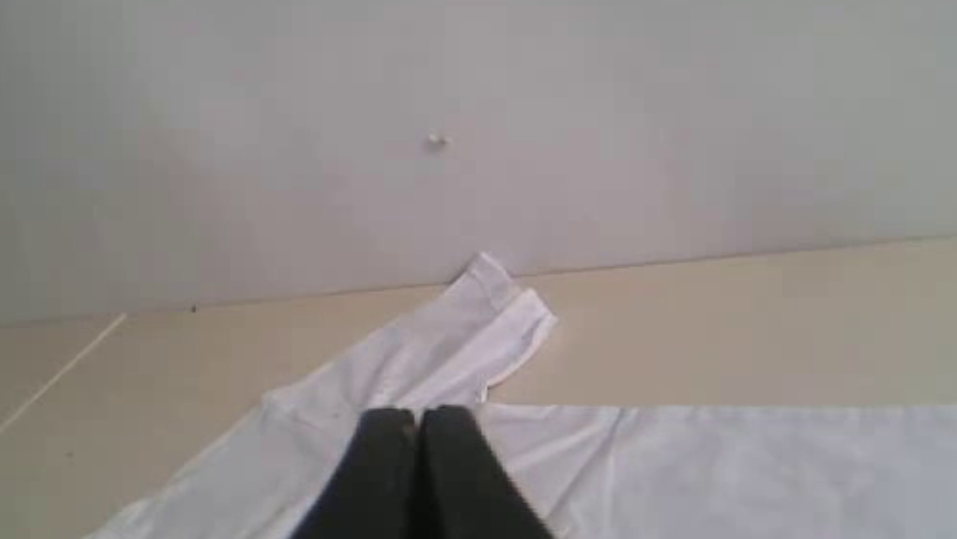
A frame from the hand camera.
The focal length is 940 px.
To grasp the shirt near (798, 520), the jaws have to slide right.
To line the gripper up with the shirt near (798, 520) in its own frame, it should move 177mm to the right and 208mm down.
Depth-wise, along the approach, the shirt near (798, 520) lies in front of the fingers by 255mm.
